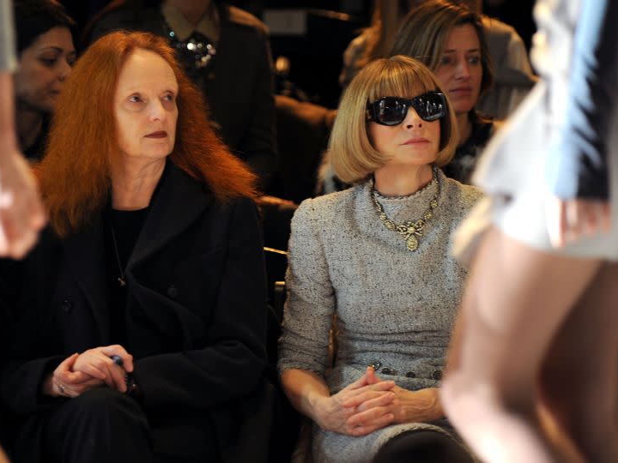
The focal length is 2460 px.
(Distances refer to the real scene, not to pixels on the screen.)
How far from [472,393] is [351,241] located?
2.20 meters

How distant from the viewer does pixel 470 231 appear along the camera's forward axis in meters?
3.75

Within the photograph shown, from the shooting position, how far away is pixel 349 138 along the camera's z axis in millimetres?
6016

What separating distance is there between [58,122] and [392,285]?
0.94m

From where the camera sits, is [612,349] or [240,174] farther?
[240,174]

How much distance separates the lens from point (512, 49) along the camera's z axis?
780cm

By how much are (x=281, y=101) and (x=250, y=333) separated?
314 centimetres

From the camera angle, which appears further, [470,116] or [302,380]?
[470,116]

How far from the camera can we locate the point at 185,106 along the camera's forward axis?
6145 millimetres

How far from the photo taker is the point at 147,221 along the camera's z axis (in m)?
5.74

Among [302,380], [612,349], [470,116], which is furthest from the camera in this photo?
[470,116]

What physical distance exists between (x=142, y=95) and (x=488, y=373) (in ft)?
8.16

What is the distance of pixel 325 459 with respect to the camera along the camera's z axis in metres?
5.48

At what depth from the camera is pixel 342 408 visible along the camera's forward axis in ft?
17.7

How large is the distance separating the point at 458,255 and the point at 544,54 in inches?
14.0

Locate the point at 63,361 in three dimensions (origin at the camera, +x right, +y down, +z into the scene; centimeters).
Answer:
(-54, 29, 538)

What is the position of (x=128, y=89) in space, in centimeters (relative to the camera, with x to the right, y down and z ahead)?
(-44, -34, 596)

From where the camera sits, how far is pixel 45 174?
5.92 metres

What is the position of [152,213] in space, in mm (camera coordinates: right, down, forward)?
(-368, -41, 5762)

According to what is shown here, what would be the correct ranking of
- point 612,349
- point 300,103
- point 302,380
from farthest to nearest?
1. point 300,103
2. point 302,380
3. point 612,349

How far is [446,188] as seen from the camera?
5.98m

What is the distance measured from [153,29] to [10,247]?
404 cm

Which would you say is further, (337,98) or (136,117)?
(337,98)
